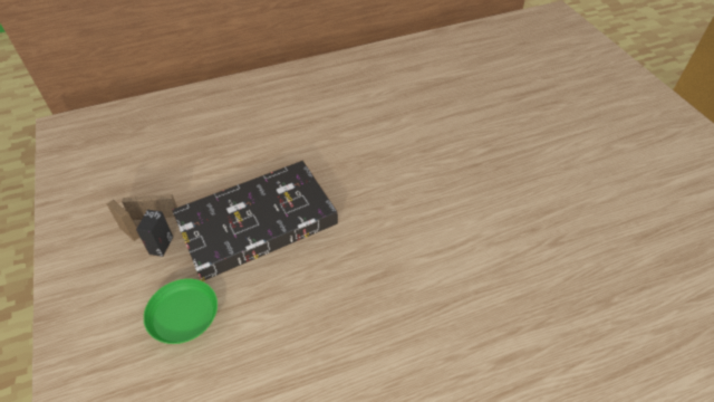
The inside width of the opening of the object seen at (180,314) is 0.090 m.
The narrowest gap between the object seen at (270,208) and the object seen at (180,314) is 0.006 m.
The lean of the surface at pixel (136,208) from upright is 0 deg.
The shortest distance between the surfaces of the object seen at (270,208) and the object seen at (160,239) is 0.012 m.
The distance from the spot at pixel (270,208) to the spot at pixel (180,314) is 0.189 m.
